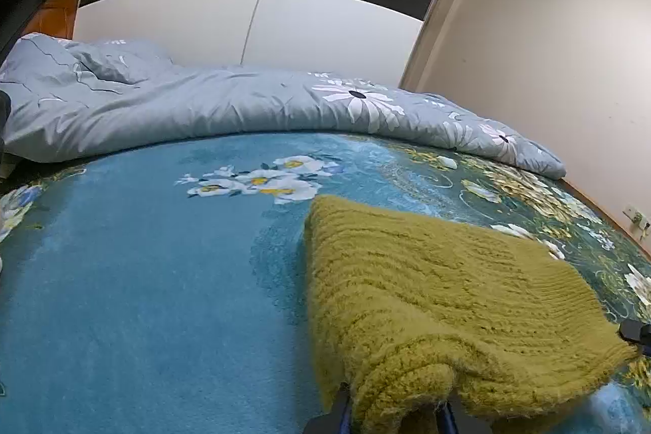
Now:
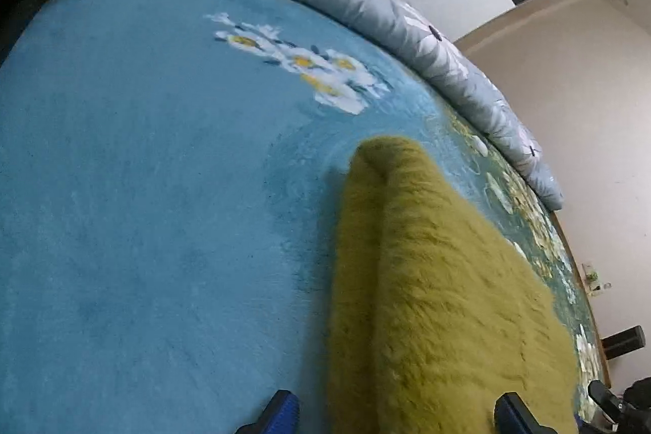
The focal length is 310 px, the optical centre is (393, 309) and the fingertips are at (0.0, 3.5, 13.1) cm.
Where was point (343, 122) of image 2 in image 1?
[302, 208]
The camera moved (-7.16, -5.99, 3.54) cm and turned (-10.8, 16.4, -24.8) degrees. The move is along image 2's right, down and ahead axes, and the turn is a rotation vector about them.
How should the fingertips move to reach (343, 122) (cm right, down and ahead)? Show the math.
Match in image 1: (302, 208)
Lens distortion: large, but it has little effect on this depth
With the camera's turn undone = (302, 208) rotated by (10.8, -16.4, 24.8) degrees = (262, 64)
Shift in x = 262 - 343 = -81 px
Pixels from centre = 262 - 393 = -131 px
Depth = (focal length · move right - pixels from centre · move ahead) / shift = (310 · (-7.16) - (-131) · 3.54) / (-81) = (-2219.6 - (-463.74)) / (-81) = -1755.86 / (-81) = 21.7 cm
Right of the camera ≈ -4.1 cm
Down from the camera ≈ -15.3 cm
Offset = (right, down, depth) - fingertips = (-4.1, -15.3, 21.7) - (0.0, 3.5, 13.1) = (-4.1, -18.8, 8.6) cm
Would the fingertips close on that exact spot? no
